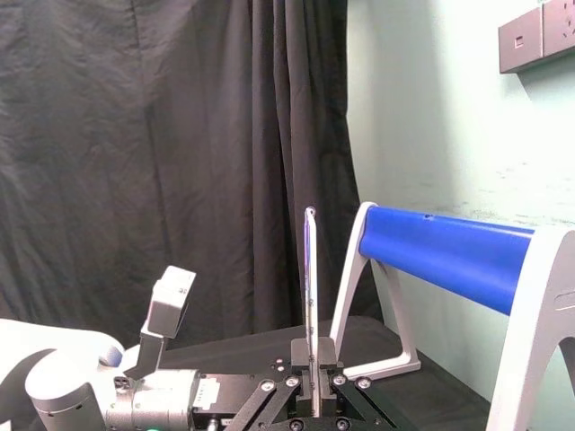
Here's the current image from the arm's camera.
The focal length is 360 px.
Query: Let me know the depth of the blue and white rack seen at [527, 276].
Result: 25.3 centimetres.
